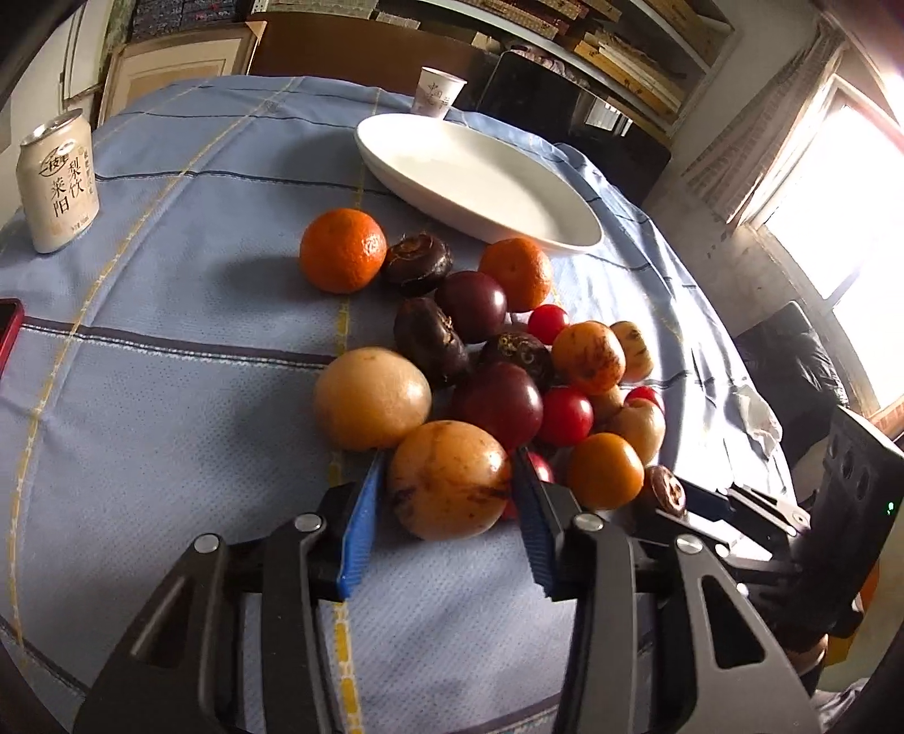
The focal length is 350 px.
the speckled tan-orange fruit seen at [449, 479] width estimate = 41 mm
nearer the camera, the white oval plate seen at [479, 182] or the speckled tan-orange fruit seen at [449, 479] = the speckled tan-orange fruit
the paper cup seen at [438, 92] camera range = 394 mm
